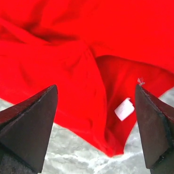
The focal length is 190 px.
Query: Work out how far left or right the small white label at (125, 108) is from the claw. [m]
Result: I'd say 0.038 meters to the right.
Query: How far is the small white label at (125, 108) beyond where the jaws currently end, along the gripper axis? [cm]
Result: 4.0 centimeters from the fingertips.
